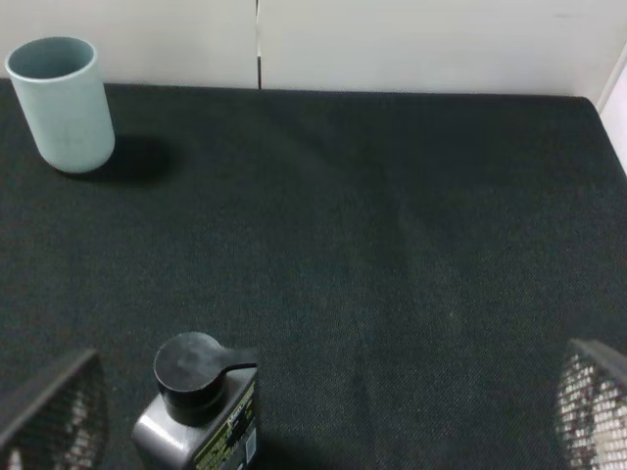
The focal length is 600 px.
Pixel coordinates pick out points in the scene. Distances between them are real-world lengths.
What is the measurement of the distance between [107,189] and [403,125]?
11.83 inches

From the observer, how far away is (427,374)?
1.400 ft

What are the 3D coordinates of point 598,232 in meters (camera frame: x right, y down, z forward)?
(0.251, -0.003, 0.534)

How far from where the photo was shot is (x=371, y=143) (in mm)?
603

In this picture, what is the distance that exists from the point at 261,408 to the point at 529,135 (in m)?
0.407

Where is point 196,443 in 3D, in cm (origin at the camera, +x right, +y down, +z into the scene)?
(-5.6, 9.7, 28.3)

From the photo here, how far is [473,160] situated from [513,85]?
136mm

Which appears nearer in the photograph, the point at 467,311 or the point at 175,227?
the point at 467,311

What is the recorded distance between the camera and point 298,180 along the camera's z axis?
1.833ft

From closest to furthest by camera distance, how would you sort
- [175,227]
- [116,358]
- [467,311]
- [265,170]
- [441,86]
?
[116,358], [467,311], [175,227], [265,170], [441,86]

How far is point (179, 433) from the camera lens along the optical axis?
0.285 meters

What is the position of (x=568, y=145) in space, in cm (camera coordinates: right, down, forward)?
(25.9, -9.3, 61.7)

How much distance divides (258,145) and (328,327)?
223 millimetres

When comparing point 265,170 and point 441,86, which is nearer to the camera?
point 265,170

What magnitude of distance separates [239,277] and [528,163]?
315mm

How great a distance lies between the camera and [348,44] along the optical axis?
630 mm

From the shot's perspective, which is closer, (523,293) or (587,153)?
(523,293)

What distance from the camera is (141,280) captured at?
47.0 centimetres

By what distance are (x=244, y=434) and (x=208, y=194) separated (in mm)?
262

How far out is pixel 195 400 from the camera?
0.887 feet

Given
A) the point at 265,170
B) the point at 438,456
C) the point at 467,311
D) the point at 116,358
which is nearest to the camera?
the point at 438,456

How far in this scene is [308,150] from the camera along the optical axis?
0.590 metres

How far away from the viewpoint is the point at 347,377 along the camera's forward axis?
42.1 centimetres
